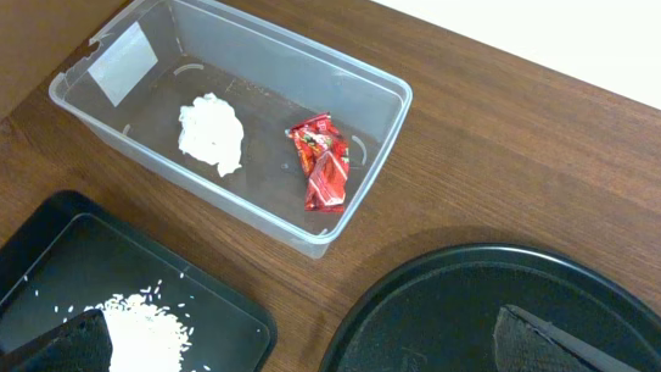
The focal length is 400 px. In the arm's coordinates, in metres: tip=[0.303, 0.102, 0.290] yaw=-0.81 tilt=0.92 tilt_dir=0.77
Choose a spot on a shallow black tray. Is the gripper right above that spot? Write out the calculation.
Shallow black tray: at (76, 259)
Where the gripper would land: (305, 369)
Offset right in the picture: about -0.234 m
Offset up in the picture: about 0.099 m
Picture right, in the arm's axes = (cos(yaw), sin(yaw)) = (cos(-0.81), sin(-0.81)) = (0.689, -0.724)
Picture up, in the arm's axes = (-sin(yaw), cos(yaw)) = (0.724, 0.689)
Move = offset right * picture right + offset up * picture up = -0.234 * (0.689, -0.724) + 0.099 * (0.724, 0.689) = (-0.090, 0.238) m
Goal = tip + move = (0.303, 0.102) + (-0.090, 0.238) = (0.213, 0.340) m
Length of the move = sqrt((-0.090)^2 + 0.238^2) = 0.254 m
Lined up (within 0.02 m)? 0.254 >= 0.02, so no
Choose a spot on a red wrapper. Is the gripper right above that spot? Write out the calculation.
Red wrapper: at (319, 140)
Where the gripper would land: (305, 369)
Offset right in the picture: about 0.013 m
Offset up in the picture: about 0.224 m
Picture right, in the arm's axes = (cos(yaw), sin(yaw)) = (cos(-0.81), sin(-0.81)) = (0.689, -0.724)
Picture up, in the arm's axes = (-sin(yaw), cos(yaw)) = (0.724, 0.689)
Move = offset right * picture right + offset up * picture up = 0.013 * (0.689, -0.724) + 0.224 * (0.724, 0.689) = (0.171, 0.145) m
Goal = tip + move = (0.303, 0.102) + (0.171, 0.145) = (0.474, 0.247) m
Length of the move = sqrt(0.171^2 + 0.145^2) = 0.224 m
Lined up (within 0.02 m)? 0.224 >= 0.02, so no
